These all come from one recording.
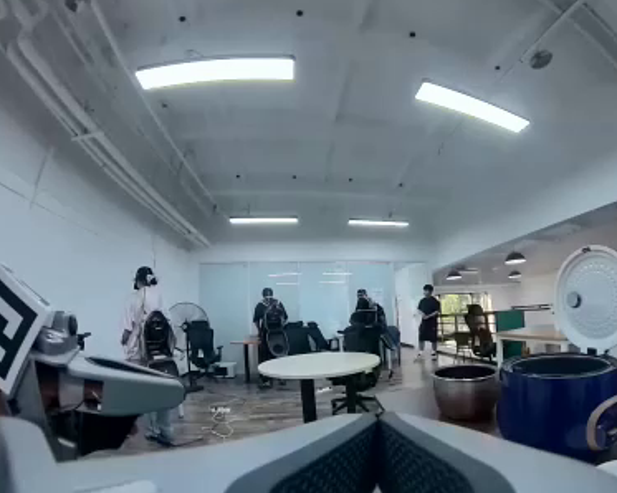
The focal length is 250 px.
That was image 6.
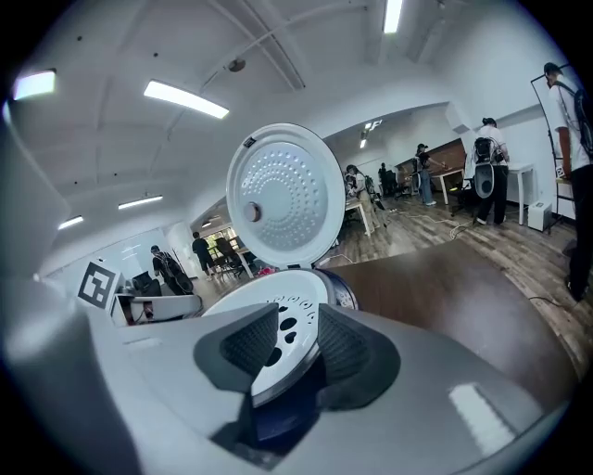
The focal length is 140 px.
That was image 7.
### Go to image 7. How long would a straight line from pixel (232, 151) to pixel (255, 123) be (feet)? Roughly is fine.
3

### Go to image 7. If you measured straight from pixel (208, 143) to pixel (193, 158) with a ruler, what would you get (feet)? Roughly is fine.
2

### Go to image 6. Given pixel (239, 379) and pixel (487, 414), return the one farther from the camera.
pixel (239, 379)

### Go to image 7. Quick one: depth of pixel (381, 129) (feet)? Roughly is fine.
13

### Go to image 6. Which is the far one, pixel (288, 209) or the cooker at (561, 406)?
pixel (288, 209)

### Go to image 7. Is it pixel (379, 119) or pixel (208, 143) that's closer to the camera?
pixel (379, 119)

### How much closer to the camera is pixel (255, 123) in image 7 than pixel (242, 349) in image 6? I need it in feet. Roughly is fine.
7

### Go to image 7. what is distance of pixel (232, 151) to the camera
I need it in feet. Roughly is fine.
10

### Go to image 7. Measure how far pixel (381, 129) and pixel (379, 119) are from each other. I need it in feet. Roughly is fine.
9

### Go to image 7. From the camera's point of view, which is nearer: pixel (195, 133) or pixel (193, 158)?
pixel (195, 133)

